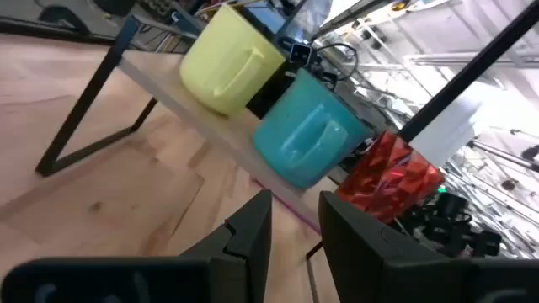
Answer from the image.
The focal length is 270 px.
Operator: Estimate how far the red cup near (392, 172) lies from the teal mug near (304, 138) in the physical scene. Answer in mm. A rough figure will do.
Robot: about 108 millimeters
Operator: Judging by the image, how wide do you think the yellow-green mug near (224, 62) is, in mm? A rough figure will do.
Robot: about 82 millimeters
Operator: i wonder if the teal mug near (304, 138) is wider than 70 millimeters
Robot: yes
